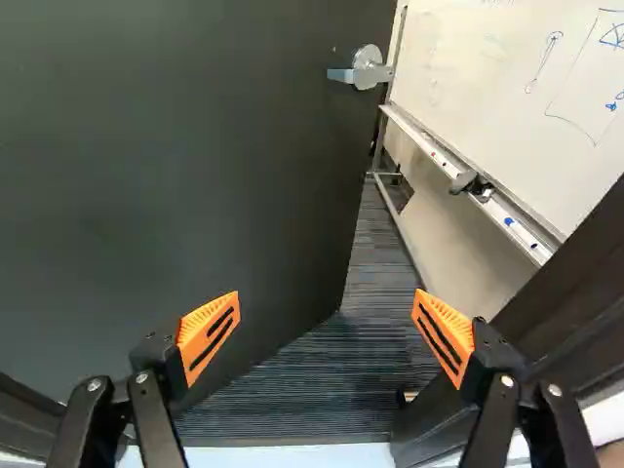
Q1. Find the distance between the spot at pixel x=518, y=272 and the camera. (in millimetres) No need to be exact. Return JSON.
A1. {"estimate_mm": 823}

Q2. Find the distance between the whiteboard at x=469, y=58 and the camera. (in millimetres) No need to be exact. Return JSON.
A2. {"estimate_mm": 890}

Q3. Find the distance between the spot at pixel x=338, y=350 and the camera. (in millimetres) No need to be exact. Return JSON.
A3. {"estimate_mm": 1038}

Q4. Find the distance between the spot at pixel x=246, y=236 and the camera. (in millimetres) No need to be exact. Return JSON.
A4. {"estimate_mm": 587}

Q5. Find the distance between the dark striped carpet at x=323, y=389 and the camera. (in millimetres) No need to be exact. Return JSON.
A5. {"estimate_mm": 921}

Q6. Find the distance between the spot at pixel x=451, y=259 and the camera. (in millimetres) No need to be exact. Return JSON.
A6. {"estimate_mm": 1173}

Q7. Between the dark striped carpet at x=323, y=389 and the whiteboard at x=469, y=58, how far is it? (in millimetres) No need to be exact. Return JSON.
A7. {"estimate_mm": 1429}

